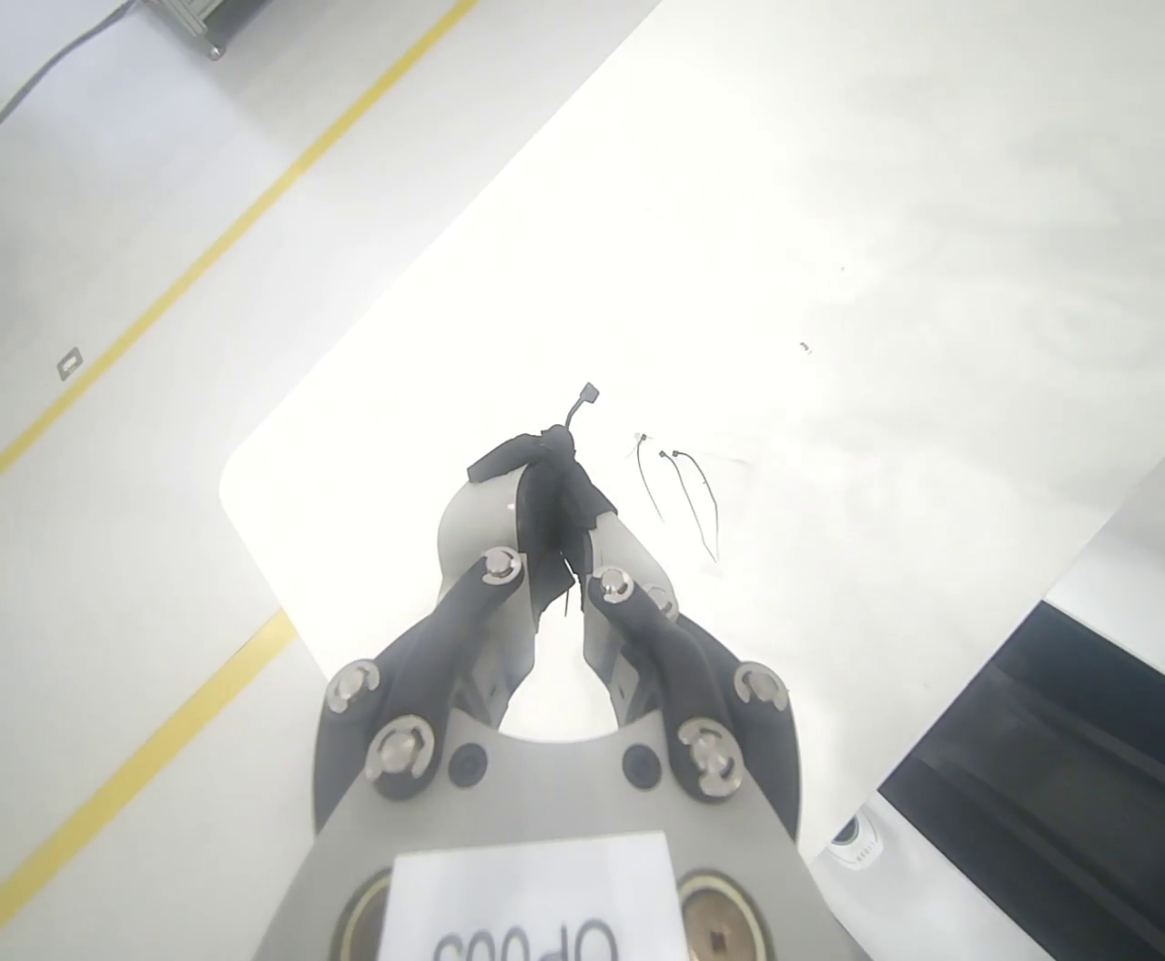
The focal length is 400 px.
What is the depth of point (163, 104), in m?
2.06
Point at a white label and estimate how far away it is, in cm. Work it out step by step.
Position in the image: (588, 899)
Edge pixels: (390, 896), (676, 896)
Span in pixels = 676 - 390 = 286 px
Real span ~ 3.4 cm
Depth = focal length * real span / span in pixels = 400 * 3.4 / 286 = 4.8 cm
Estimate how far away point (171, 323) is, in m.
1.62
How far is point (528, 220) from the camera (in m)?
0.44
